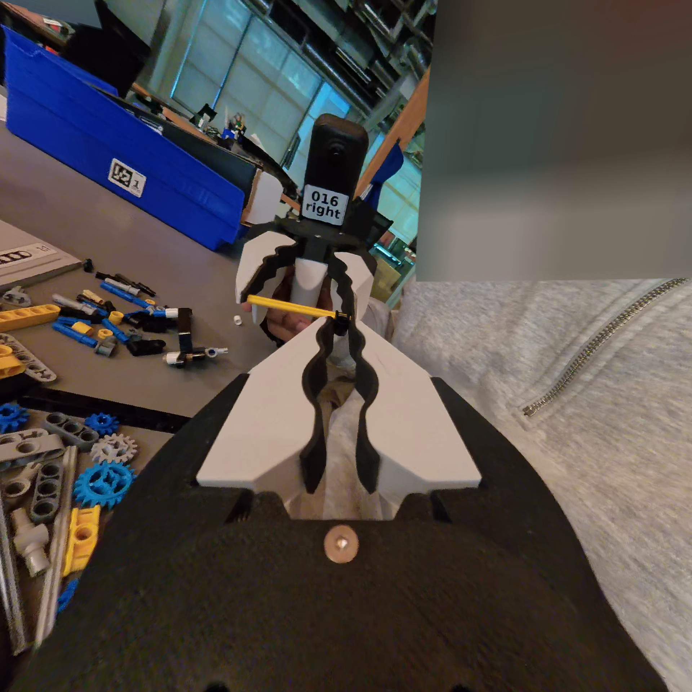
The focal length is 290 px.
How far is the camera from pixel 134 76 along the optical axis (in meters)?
1.836

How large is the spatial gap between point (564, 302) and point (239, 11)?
7.305 meters

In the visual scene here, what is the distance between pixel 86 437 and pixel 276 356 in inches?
4.43

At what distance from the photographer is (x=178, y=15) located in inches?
179.65

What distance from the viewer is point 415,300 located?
1.046ft

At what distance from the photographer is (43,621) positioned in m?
0.090

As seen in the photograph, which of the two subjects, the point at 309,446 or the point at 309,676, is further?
the point at 309,446

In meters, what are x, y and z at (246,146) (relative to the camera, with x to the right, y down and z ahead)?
(-0.520, -1.044, 1.522)

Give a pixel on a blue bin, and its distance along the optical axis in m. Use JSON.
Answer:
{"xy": [123, 164], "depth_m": 0.383}

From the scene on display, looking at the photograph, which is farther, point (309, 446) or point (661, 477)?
point (661, 477)

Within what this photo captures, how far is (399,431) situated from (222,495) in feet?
0.143

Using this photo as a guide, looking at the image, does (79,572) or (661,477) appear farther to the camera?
(661,477)

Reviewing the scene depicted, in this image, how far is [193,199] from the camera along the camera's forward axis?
0.410 metres

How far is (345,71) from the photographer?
176.36 inches

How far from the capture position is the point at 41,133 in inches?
14.24

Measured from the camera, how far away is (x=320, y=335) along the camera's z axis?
0.117 metres

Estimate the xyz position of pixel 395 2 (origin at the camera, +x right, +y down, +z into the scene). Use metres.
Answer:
(0.493, -3.421, 2.890)

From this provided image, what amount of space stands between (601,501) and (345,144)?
0.899ft
